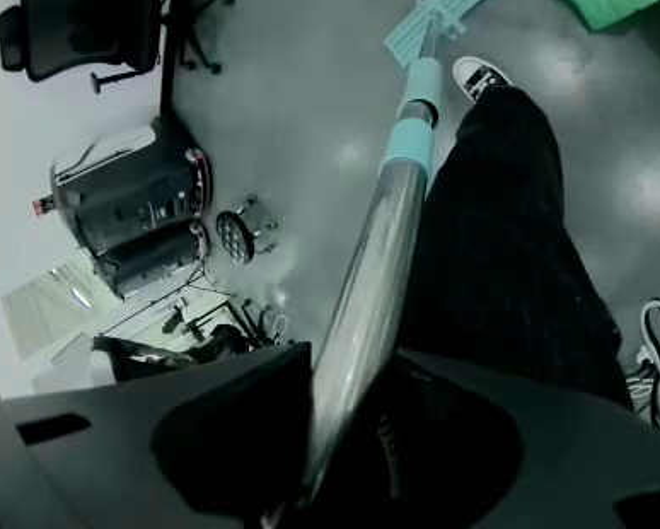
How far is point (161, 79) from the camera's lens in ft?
4.830

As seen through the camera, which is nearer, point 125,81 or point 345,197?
point 345,197

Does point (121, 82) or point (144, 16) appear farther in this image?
point (121, 82)

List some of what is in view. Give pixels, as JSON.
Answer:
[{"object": "silver handle", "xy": [382, 214]}, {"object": "leg", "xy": [519, 241]}]

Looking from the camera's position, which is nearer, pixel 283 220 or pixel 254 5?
pixel 254 5

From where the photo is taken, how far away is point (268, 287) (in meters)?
2.012

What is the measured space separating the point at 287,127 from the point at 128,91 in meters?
1.494

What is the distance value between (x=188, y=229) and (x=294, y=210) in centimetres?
155.5

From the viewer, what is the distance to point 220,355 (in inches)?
75.89

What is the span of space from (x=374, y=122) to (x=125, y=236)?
73.46 inches

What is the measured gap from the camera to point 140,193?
1.453m

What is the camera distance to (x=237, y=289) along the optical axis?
2518 millimetres

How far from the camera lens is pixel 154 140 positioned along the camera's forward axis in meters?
1.534

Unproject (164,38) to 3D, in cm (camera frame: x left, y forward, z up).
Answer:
(121.9, 121.6, 153.3)

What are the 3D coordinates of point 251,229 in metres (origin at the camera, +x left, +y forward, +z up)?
(0.534, 1.703, 0.228)

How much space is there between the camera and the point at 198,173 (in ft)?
5.444

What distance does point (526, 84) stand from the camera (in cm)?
45.0

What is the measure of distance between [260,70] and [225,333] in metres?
1.875
